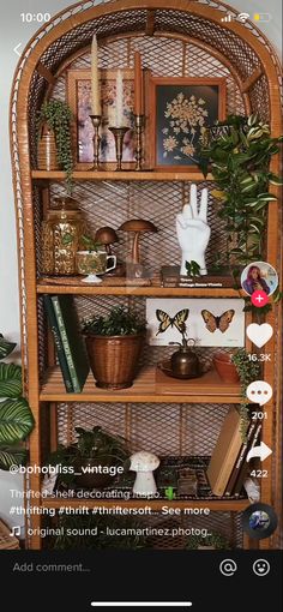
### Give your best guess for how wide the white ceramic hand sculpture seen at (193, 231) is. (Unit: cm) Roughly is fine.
Just about 10 centimeters.

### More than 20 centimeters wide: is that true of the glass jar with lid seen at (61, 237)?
no

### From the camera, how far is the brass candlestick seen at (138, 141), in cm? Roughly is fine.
I'd say 314 centimeters.

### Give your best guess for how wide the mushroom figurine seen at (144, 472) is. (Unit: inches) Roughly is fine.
3 inches, roughly.

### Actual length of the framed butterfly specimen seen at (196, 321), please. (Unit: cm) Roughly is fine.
Approximately 29 centimeters.

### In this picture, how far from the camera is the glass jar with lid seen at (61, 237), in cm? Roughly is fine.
It's roughly 324 centimeters from the lens.

